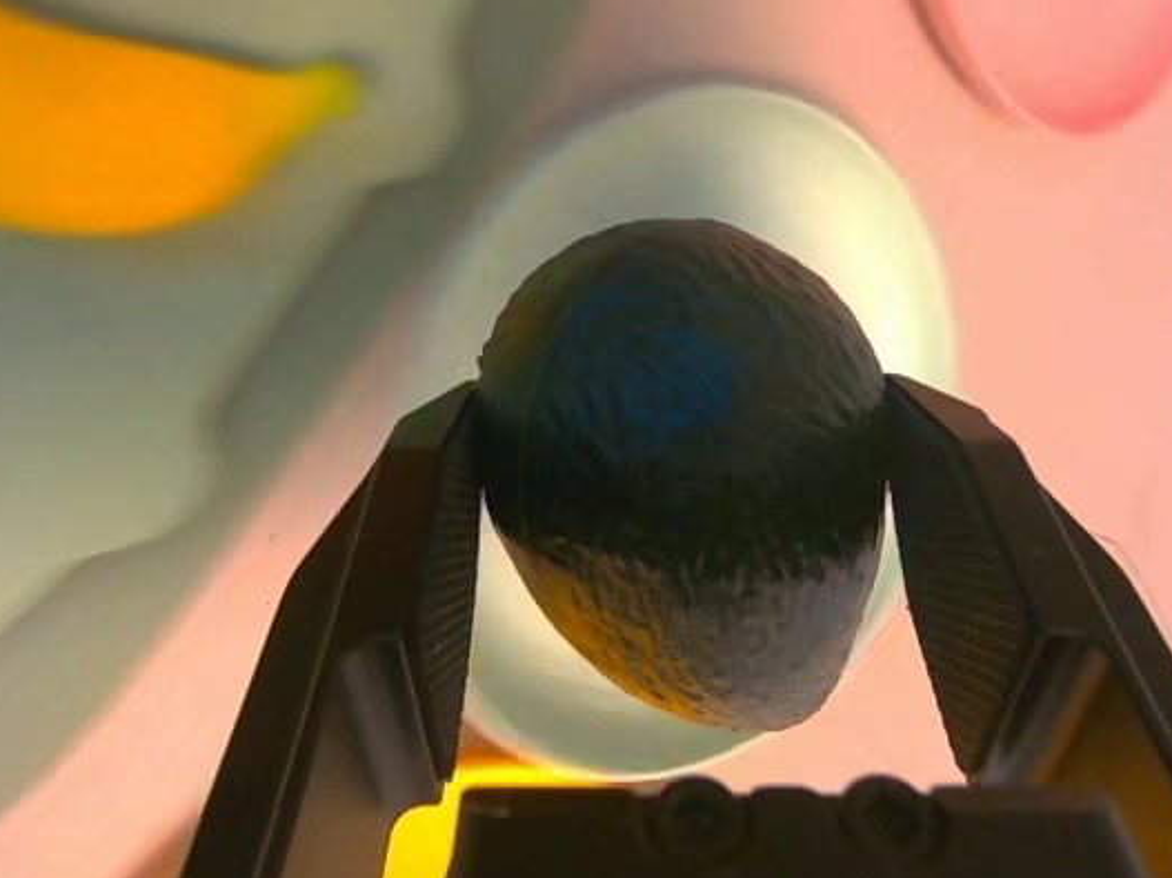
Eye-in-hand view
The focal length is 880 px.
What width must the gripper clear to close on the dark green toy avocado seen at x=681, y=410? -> Best guess: 51 mm.
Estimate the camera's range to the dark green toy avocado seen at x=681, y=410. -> 102 mm or so.
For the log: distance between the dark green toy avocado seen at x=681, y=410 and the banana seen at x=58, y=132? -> The distance is about 135 mm.
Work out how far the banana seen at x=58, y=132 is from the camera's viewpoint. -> Maybe 162 mm.
